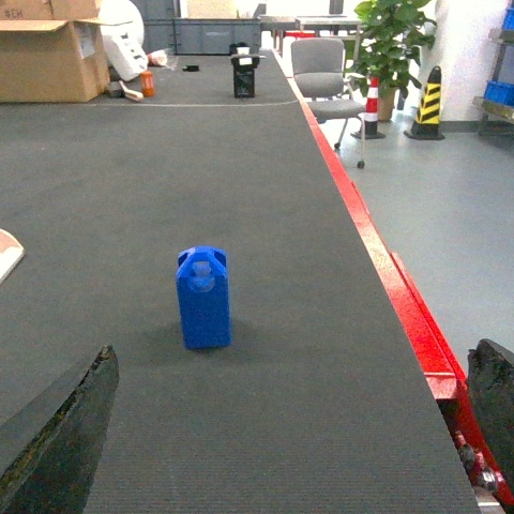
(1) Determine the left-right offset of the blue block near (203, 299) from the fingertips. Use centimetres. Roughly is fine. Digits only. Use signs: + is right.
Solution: -6
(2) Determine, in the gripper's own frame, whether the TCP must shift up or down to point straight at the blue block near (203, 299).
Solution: down
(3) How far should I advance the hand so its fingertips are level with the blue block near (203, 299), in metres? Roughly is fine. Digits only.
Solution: 0.24
